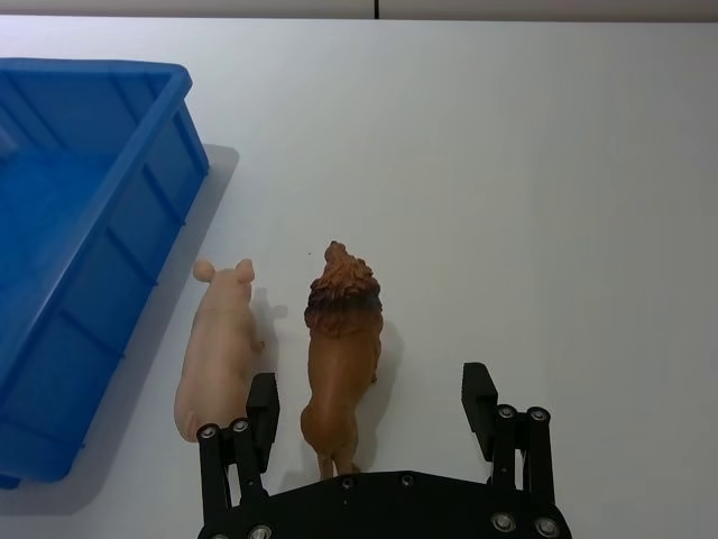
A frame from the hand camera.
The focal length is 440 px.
**Does the point at (376, 170) or the lion @ (342, 349) sit farther from the camera?**
point at (376, 170)

**does the pig @ (220, 349) exceed 0.09 metres in distance from the camera**
yes

**Depth of the point at (523, 407) from the viewer? (Unit: m)**
0.215

**How far is the lion @ (342, 349) away from the point at (380, 129)? (Unit: m)**
0.212

**What's the range from the camera to the point at (588, 101)? (Unit: m)**
0.340

**So how far away from us is the point at (35, 393) in this picture? (Unit: m)**
0.181

